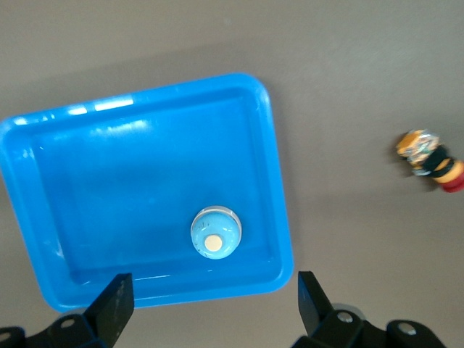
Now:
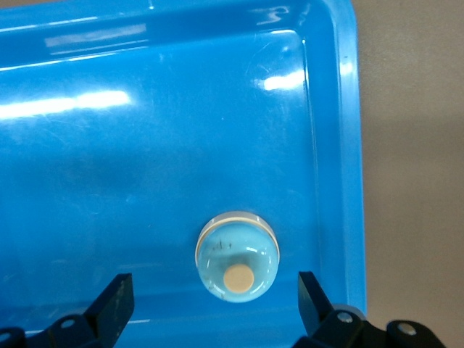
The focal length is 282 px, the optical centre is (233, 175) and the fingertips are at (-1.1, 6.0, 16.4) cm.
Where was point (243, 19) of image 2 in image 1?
[210, 96]
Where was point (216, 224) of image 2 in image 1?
[202, 213]
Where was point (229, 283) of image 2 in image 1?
[208, 246]
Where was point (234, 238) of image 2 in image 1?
[211, 220]
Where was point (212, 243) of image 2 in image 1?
[198, 224]
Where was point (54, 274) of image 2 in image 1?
[108, 247]
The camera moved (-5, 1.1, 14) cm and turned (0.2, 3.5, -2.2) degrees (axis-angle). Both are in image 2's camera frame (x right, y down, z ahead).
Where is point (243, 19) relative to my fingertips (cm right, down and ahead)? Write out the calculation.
In image 1: (210, 96)
Lens distortion: small
Corrected for the turn = (210, 96) rotated by (-0.2, -3.5, 2.2) degrees = (196, 95)
Parallax in y = 95 - 19 = 76 px
Pixels from centre = 95 - 175 = -80 px
Depth = (focal length · move down - pixels from centre · move ahead) / parallax = (282 · 1.1 - (-80) · 14) / 76 = (310.2 - (-1120)) / 76 = 1430.2 / 76 = 18.8 cm
Right of the camera = (x - centre x) · depth / focal length = (243 - 233) · 18.8 / 282 = 0.7 cm
Down from the camera = (y - centre y) · depth / focal length = (19 - 175) · 18.8 / 282 = -10.4 cm
Offset = (right, down, depth) - fingertips = (0.7, -10.4, 18.8) - (-1.1, 6.0, 16.4) = (1.8, -16.4, 2.4) cm
Between the fingers? no
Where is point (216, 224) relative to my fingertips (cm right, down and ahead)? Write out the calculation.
In image 1: (202, 213)
Lens distortion: small
Corrected for the turn = (202, 213) rotated by (-0.2, -3.5, 2.2) degrees = (183, 213)
Parallax in x = 183 - 216 = -33 px
Pixels from centre = 183 - 233 = -50 px
Depth = (focal length · move right - pixels from centre · move ahead) / parallax = (282 · (-5) - (-50) · 14) / (-33) = (-1410 - (-700)) / (-33) = -710 / (-33) = 21.5 cm
Right of the camera = (x - centre x) · depth / focal length = (216 - 233) · 21.5 / 282 = -1.3 cm
Down from the camera = (y - centre y) · depth / focal length = (224 - 175) · 21.5 / 282 = 3.7 cm
Offset = (right, down, depth) - fingertips = (-1.3, 3.7, 21.5) - (-1.1, 6.0, 16.4) = (-0.2, -2.3, 5.1) cm
Between the fingers? no
